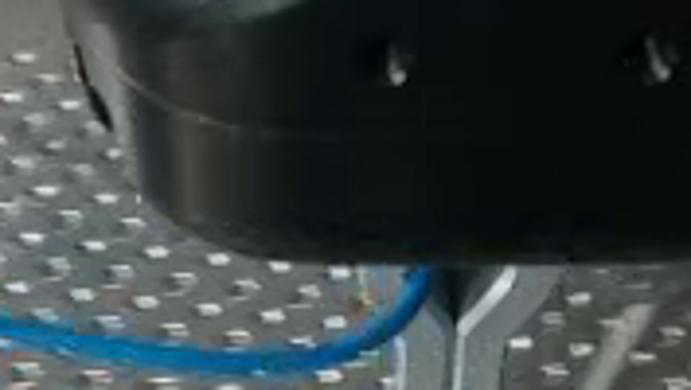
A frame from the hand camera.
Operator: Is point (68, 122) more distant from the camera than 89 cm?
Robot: No
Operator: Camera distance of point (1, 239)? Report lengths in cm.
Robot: 38.0
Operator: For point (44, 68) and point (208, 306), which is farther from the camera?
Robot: point (44, 68)
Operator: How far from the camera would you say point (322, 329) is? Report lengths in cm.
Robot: 37.2
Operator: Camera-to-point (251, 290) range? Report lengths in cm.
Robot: 38.0
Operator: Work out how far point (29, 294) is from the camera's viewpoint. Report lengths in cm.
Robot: 36.8
